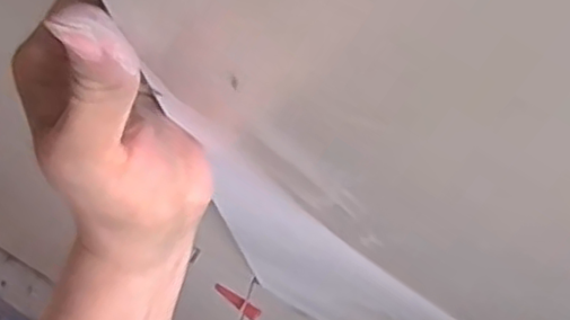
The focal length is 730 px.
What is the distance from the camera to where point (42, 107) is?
26.8cm

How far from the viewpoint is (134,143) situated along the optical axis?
25.7cm

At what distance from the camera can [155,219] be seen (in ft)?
0.910

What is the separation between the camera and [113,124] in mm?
242

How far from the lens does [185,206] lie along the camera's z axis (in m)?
0.294

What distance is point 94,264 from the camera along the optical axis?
0.298 metres

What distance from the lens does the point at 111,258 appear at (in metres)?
0.292

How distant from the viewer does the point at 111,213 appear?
259 mm

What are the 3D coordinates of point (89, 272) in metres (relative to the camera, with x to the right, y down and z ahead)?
(-0.084, 0.048, 0.301)

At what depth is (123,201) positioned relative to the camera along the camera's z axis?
10.17 inches
